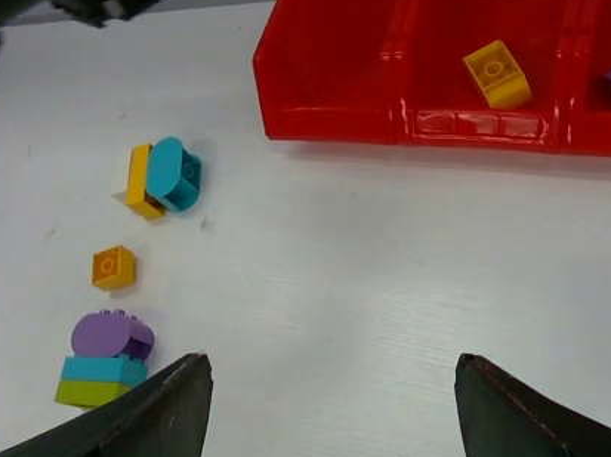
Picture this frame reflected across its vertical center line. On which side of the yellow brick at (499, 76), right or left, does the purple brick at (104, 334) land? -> right
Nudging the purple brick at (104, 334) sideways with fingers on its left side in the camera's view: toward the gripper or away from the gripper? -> toward the gripper
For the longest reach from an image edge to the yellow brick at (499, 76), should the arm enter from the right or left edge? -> left
